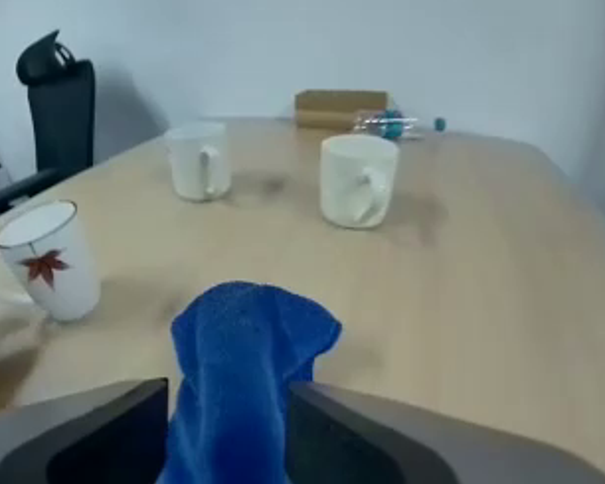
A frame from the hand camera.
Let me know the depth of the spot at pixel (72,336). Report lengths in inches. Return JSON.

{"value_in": 8.0}

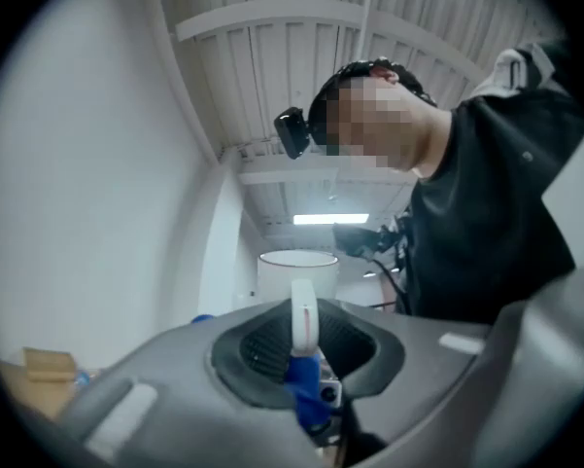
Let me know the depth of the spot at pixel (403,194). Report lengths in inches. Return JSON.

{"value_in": 93.2}

